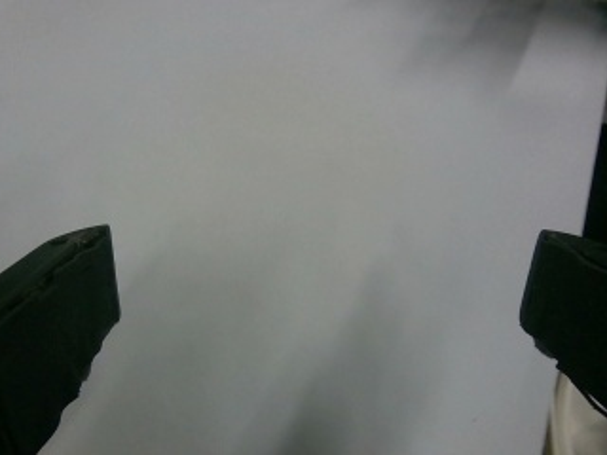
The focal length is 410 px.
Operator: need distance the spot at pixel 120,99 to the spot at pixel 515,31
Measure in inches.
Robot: roughly 11.2 in
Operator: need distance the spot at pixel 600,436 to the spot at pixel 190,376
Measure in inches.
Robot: roughly 6.3 in
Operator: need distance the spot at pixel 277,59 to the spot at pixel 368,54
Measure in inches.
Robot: roughly 2.5 in
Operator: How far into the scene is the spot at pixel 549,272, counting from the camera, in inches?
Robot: roughly 3.3 in
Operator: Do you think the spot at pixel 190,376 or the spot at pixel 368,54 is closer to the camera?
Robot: the spot at pixel 190,376
